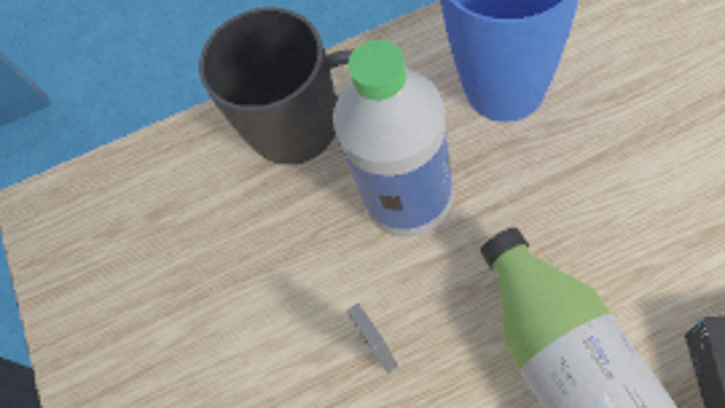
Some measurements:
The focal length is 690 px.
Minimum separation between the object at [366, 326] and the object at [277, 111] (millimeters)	141
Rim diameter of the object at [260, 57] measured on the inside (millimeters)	79
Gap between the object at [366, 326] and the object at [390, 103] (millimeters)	72
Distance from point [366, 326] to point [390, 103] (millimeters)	130
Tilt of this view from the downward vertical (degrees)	28
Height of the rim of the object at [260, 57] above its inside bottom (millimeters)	84
